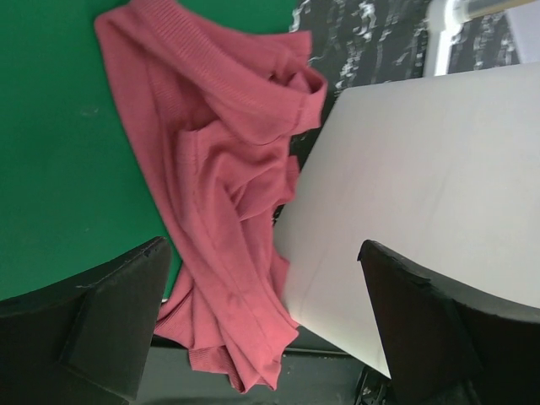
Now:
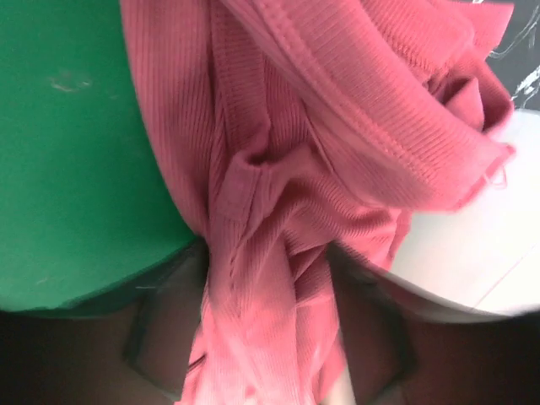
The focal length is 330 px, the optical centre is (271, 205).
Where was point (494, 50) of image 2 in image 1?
[316, 56]
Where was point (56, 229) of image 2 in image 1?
[91, 194]
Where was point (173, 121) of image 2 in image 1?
[143, 120]
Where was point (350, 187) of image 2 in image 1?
[241, 134]
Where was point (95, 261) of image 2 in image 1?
[114, 212]
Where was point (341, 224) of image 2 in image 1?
[246, 161]
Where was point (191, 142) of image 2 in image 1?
[154, 129]
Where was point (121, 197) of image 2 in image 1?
[123, 169]
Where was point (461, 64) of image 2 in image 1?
[290, 66]
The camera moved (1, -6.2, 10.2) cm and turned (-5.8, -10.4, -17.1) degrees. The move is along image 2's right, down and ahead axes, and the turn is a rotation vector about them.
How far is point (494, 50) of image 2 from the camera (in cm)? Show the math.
Same point in image 1: (316, 56)
Lens distortion: small
With the camera's turn undone = (316, 56) rotated by (5.8, 10.4, 17.1) degrees = (435, 36)
Parallax in x = 435 - 494 = -59 px
Pixels from centre = 435 - 271 = 164 px
Depth = (focal length · move right - pixels from centre · move ahead) / parallax = (330 · 1 - 164 · 10.2) / (-59) = (330 - 1672.8) / (-59) = -1342.8 / (-59) = 22.8 cm
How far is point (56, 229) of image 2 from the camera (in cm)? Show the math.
Same point in image 1: (91, 194)
Lens distortion: small
With the camera's turn undone = (91, 194) rotated by (5.8, 10.4, 17.1) degrees = (175, 122)
Parallax in x = 175 - 56 = 119 px
Pixels from centre = 175 - 271 = -96 px
Depth = (focal length · move right - pixels from centre · move ahead) / parallax = (330 · 1 - (-96) · 10.2) / 119 = (330 - (-979.2)) / 119 = 1309.2 / 119 = 11.0 cm
